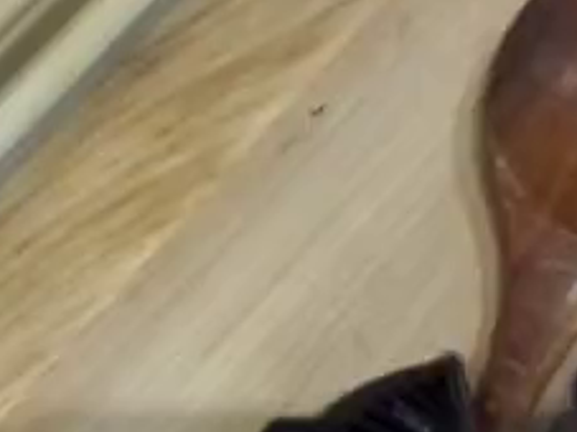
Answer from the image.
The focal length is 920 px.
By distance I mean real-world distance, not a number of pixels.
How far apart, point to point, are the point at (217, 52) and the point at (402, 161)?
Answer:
Just about 2.1 inches.
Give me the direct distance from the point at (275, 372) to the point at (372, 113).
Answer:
Roughly 2.6 inches.
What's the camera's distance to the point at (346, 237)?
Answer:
Maybe 8.5 inches.
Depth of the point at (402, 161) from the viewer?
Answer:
Roughly 8.7 inches.
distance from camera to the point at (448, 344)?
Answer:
Somewhere near 8.1 inches.
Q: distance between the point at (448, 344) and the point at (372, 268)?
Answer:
My estimate is 1.0 inches.
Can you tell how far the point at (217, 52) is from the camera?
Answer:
Close to 9.1 inches.
